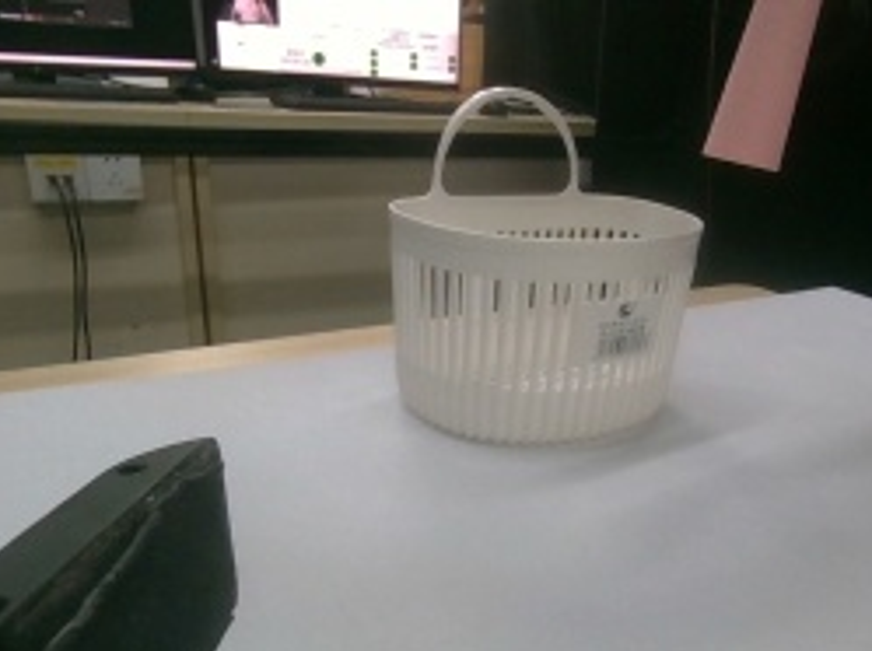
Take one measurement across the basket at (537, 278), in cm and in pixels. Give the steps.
True size ~ 13.8 cm
Edge pixels: (393, 240), (680, 305)
Size in pixels = sqrt((680 - 393)**2 + (305 - 240)**2) = 294 px
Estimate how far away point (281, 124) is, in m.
1.36
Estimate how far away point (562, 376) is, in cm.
34.5
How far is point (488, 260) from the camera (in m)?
0.32
